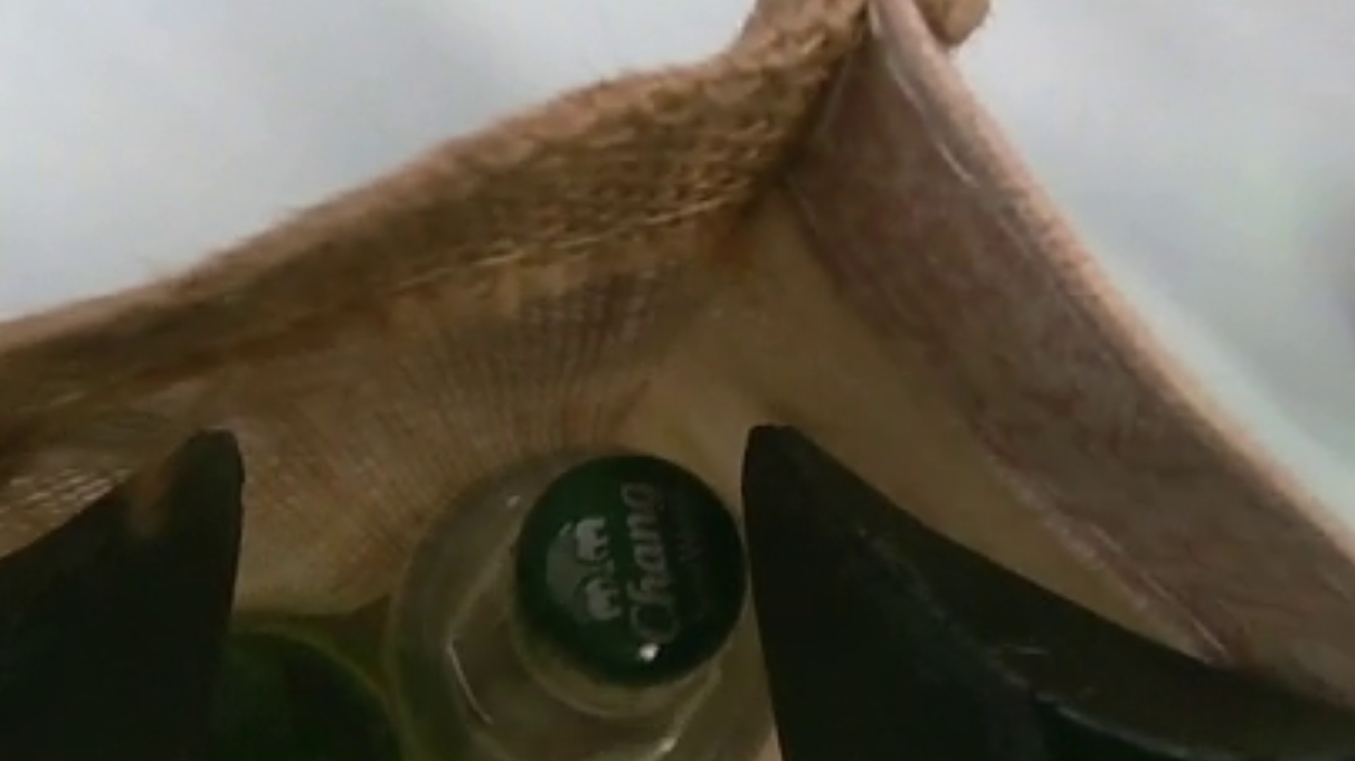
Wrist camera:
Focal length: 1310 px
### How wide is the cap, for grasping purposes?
1.1 inches.

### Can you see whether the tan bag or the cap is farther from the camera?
The cap.

